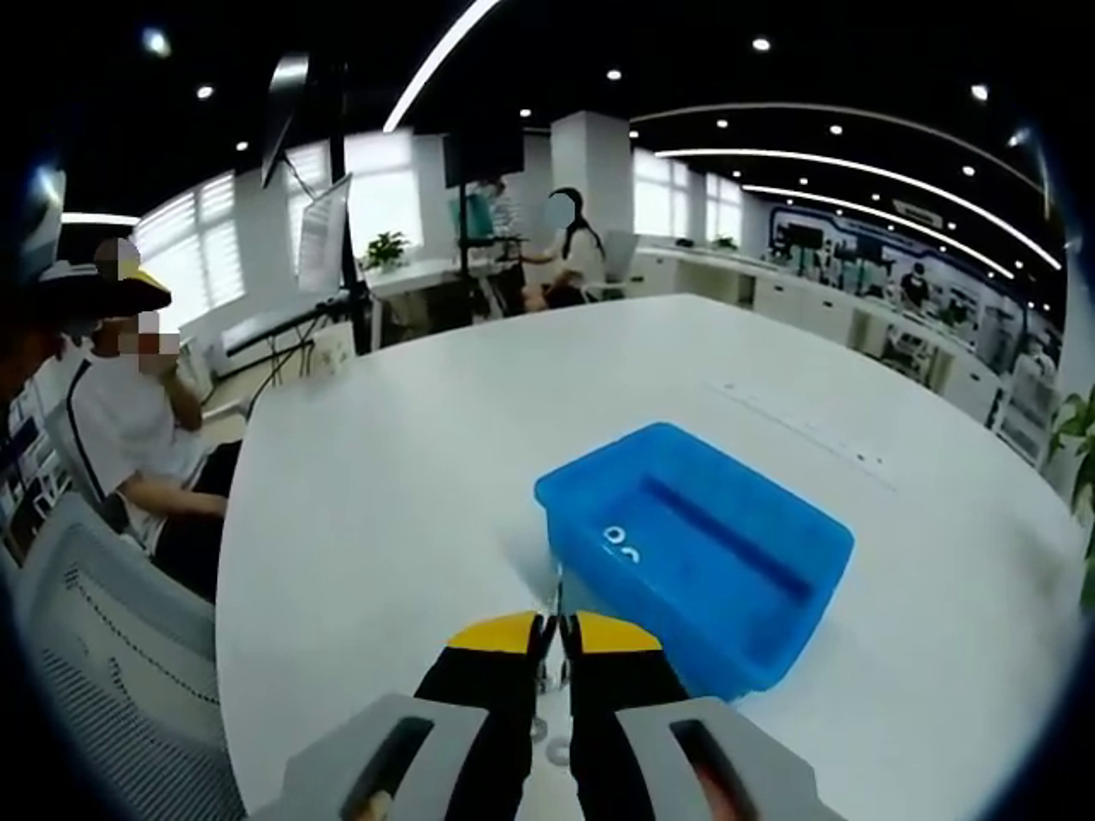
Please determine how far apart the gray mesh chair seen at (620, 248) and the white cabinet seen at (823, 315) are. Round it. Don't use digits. fifty-six inches
